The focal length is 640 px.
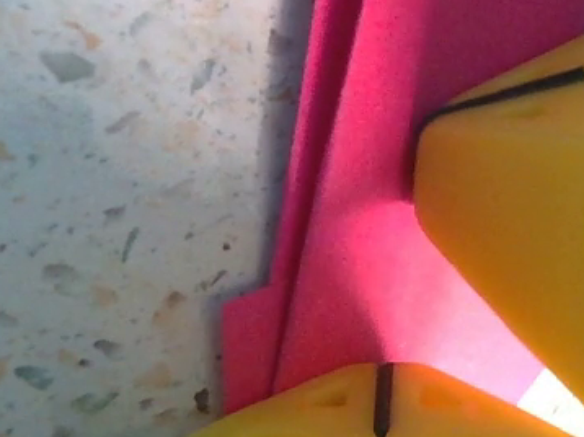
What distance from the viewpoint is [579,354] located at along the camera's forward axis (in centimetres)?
6.1

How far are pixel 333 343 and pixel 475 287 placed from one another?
2.1 centimetres

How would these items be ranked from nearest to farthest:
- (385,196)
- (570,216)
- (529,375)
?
(570,216), (385,196), (529,375)

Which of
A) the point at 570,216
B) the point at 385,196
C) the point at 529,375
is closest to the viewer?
the point at 570,216

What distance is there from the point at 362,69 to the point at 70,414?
4.8 centimetres

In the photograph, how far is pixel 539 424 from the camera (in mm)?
70

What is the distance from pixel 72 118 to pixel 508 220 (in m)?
0.044

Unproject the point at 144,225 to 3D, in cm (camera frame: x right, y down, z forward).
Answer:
(-1.5, 0.1, 6.8)

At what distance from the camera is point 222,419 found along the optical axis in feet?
0.249

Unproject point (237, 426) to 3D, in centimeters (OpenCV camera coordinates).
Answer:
(-0.6, 2.3, 7.4)

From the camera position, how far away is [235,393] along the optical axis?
8.1cm

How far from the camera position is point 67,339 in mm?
68

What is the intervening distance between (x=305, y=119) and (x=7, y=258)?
0.032m

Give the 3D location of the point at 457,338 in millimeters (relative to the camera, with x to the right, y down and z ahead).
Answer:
(26, 19, 100)

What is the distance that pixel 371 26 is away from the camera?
0.070 m

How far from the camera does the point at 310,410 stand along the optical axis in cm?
7.7

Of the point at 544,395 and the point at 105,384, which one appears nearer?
the point at 105,384

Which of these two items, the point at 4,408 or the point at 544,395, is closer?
the point at 4,408

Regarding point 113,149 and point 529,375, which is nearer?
point 113,149

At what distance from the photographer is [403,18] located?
0.072 m

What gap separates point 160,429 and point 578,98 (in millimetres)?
61

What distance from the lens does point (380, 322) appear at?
0.290 ft

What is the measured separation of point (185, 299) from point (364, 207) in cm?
2.4
